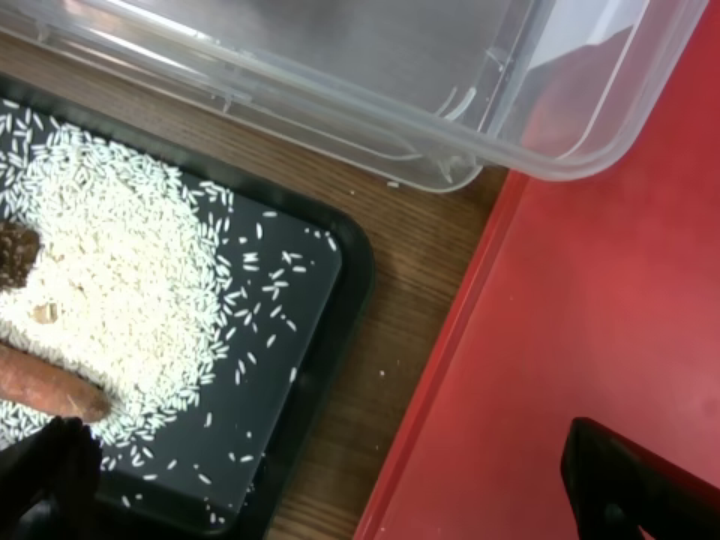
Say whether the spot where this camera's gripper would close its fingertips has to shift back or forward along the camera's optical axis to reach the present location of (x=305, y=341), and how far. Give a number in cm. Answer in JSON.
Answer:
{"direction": "forward", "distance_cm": 13.4}

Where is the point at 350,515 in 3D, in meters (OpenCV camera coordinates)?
(-0.005, 0.124, 0.245)

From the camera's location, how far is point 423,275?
0.233m

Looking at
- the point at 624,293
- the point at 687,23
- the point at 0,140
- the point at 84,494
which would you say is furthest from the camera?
the point at 624,293

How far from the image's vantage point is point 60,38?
0.201 metres

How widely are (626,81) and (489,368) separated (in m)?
0.146

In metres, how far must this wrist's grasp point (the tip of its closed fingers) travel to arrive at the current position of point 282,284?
0.135

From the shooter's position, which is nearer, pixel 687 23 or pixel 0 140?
pixel 687 23

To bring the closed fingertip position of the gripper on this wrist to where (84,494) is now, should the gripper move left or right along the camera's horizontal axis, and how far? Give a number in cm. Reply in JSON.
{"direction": "left", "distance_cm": 4.6}

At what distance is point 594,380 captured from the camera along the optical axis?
9.68 inches

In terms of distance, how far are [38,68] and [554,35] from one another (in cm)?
22.3

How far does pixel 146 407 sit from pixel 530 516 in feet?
0.655

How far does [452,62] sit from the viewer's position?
0.217 meters

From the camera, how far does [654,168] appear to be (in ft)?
0.772

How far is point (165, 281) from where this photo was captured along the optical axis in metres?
0.216

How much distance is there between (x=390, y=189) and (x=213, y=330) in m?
0.104

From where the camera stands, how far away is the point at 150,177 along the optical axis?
211 millimetres

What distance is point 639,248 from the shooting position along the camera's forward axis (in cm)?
24.0

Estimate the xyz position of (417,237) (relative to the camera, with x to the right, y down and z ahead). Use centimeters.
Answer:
(2.7, -1.5, 23.0)

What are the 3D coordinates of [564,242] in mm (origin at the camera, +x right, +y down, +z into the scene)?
(96, -13, 236)

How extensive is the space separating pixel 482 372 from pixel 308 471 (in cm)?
9.9

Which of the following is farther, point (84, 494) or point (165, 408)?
point (165, 408)

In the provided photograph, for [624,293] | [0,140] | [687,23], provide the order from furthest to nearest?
[624,293] → [0,140] → [687,23]

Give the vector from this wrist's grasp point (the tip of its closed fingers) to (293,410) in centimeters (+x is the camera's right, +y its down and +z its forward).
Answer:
(-2.5, 3.3, 13.7)

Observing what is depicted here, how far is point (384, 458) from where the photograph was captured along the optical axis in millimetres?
243

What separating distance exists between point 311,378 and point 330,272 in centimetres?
5.2

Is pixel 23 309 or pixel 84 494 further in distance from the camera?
pixel 23 309
